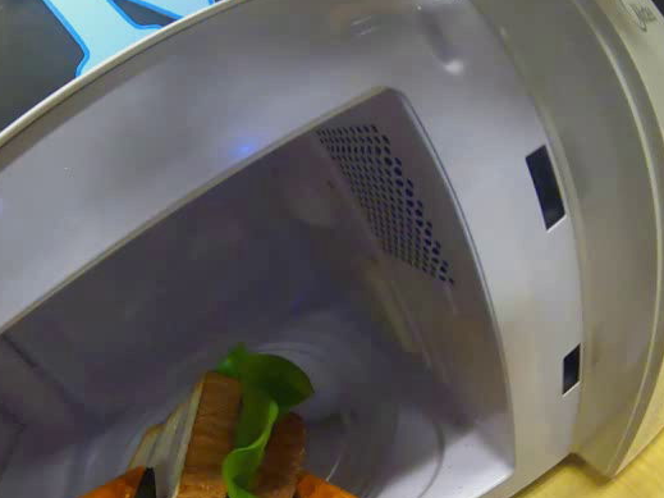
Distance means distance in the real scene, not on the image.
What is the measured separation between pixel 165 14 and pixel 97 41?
0.264 feet

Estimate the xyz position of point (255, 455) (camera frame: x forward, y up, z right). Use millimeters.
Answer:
(100, -65, -18)

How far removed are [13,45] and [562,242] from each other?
0.492 metres

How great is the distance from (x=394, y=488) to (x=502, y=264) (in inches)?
5.30

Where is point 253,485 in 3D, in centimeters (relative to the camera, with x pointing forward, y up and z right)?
(10.0, -7.8, -1.8)

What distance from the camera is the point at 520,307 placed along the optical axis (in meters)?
0.114

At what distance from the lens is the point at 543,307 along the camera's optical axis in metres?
0.116

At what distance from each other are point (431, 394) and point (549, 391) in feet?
0.240

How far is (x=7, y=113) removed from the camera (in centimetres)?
29.8

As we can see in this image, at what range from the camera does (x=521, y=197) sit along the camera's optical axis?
3.91 inches

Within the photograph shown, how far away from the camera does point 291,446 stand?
0.383 ft

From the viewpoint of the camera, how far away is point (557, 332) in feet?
0.404

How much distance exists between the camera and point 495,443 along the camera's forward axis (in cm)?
15.7

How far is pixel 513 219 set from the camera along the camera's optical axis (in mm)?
101

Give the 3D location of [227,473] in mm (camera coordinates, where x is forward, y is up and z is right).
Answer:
(94, -69, -25)

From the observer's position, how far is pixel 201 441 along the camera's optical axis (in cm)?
10.2
